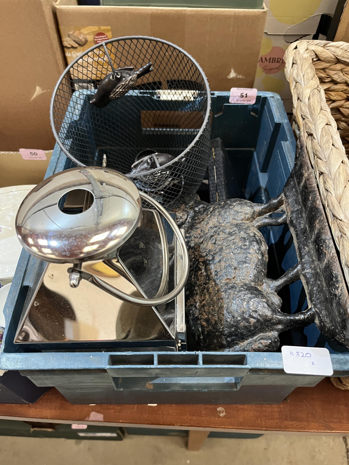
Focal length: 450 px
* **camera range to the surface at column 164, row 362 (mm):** 388
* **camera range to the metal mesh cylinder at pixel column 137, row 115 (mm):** 601
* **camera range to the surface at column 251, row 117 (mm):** 621
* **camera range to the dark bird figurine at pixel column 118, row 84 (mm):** 456
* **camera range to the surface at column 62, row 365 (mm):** 383
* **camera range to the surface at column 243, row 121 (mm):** 626
